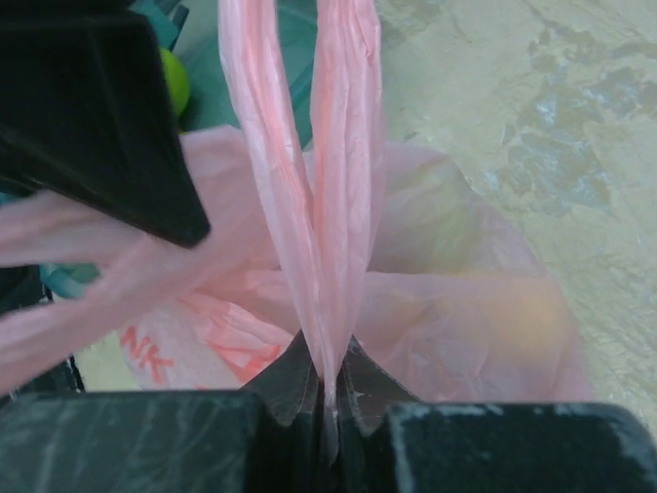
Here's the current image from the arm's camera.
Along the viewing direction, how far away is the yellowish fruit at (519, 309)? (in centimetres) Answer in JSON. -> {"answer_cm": 28.9}
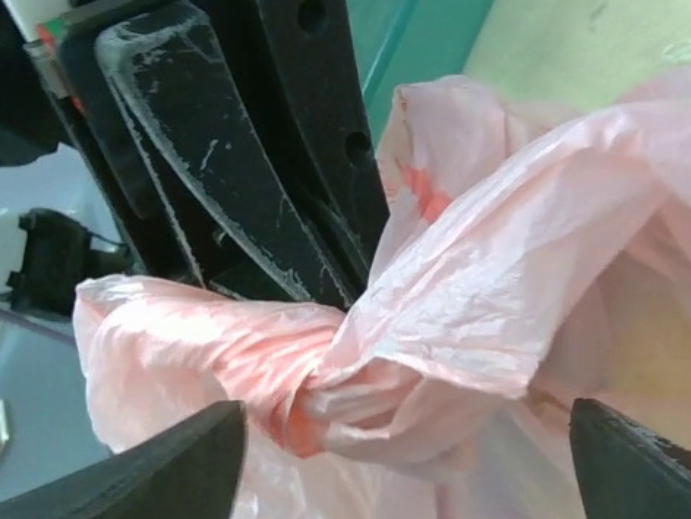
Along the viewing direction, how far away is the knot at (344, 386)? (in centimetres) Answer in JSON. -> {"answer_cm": 13.9}
